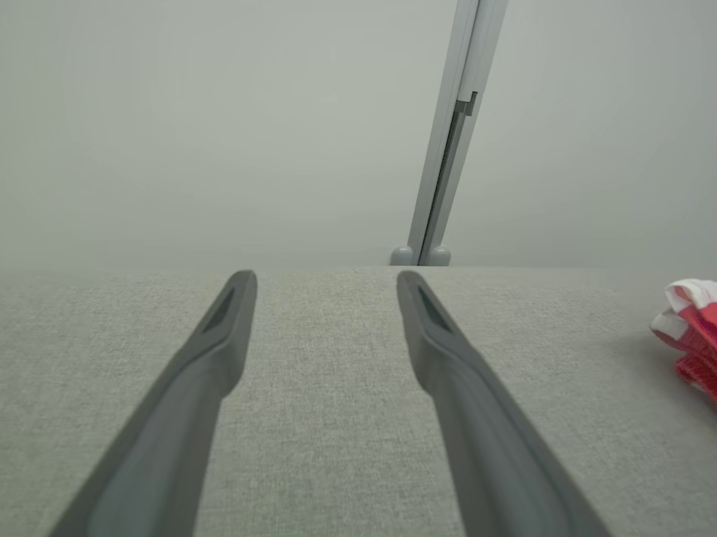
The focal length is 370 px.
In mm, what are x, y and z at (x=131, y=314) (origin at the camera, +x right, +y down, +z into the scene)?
(-161, 32, 251)

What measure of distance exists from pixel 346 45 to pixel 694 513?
0.55 meters

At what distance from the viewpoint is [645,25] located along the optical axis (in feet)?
1.77

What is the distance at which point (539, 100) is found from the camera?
1.880 ft

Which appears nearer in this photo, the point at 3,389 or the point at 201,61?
the point at 3,389

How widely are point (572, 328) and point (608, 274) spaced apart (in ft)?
0.51

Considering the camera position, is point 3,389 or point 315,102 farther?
point 315,102

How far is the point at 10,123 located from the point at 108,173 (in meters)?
0.14

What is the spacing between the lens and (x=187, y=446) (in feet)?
0.20

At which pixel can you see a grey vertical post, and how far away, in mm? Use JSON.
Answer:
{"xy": [451, 133], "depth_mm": 597}

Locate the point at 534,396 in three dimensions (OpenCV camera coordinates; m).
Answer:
(0.101, 0.074, 0.221)

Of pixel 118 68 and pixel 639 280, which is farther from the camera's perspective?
pixel 118 68

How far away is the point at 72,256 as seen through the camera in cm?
57.4

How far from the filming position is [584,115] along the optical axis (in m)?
0.60

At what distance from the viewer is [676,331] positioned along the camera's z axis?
24.1cm

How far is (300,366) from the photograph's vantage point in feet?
0.72

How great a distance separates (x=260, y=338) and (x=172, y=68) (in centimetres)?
43.1

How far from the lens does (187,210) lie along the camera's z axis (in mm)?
569
